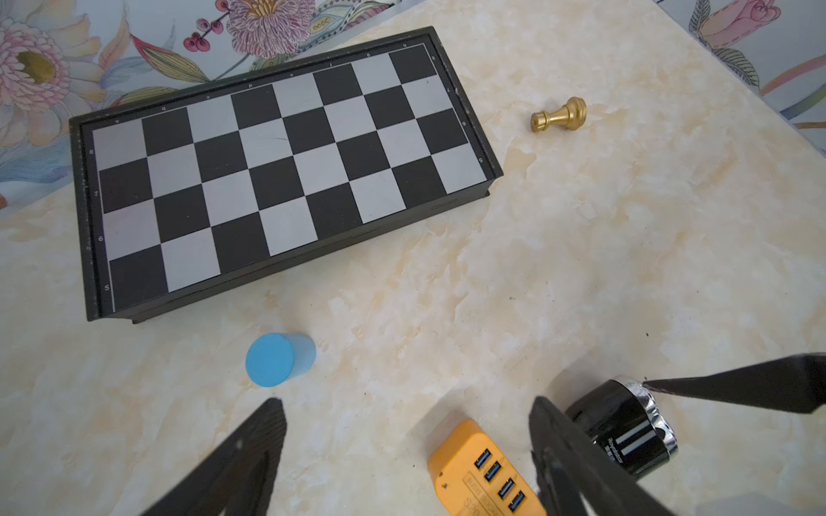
[request] Find: distance between gripper tips and the gold pawn. Report lengths in inches. Leave out the unit.
[reply] 11.9
